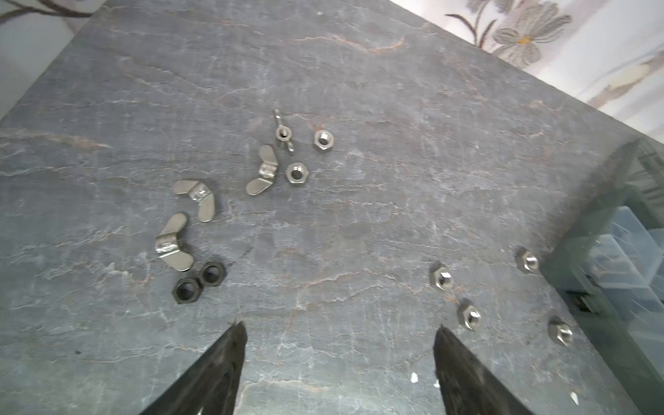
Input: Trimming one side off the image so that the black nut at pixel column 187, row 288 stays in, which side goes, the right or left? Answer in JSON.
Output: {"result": "right"}
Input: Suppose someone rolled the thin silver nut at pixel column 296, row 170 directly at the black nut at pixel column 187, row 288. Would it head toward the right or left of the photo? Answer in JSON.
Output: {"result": "left"}
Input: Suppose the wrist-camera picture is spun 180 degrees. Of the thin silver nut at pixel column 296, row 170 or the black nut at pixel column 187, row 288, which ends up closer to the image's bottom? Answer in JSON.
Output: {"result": "the thin silver nut"}
